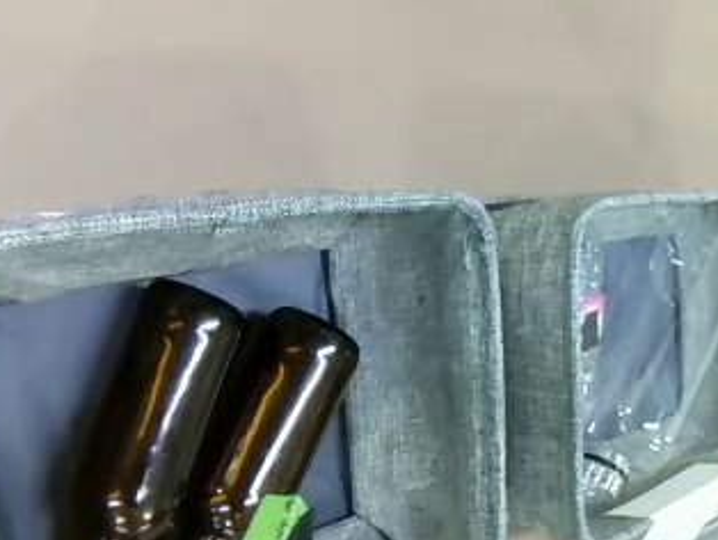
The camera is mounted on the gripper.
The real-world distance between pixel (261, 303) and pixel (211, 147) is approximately 88 mm.
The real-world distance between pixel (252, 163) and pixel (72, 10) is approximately 130 mm.
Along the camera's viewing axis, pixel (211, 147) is 441 mm out.
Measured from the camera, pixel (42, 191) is 392 mm away.
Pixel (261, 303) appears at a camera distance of 439 mm.
